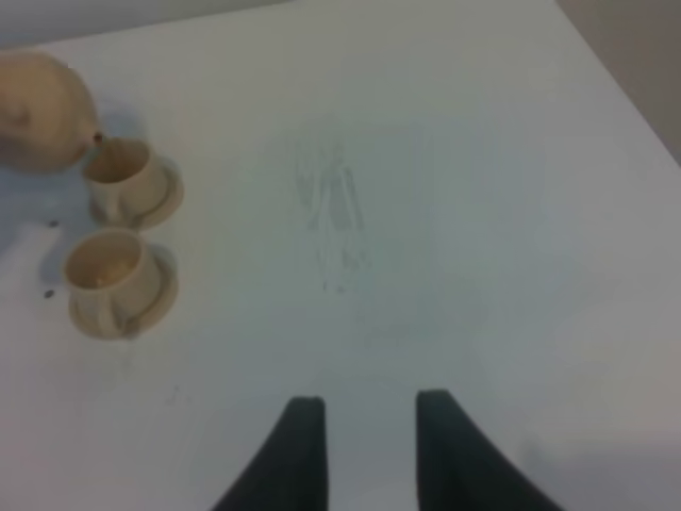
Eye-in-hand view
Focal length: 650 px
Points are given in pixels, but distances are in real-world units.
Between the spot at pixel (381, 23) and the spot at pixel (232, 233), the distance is 11.6 inches.
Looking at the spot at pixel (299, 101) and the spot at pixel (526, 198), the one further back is the spot at pixel (299, 101).
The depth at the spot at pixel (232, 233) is 19.1 inches.
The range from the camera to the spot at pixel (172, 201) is 20.0 inches.
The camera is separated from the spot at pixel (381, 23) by 25.4 inches.
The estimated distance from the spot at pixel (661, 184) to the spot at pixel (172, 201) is 14.4 inches.
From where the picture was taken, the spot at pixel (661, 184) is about 18.8 inches away.
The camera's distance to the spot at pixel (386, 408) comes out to 15.0 inches.
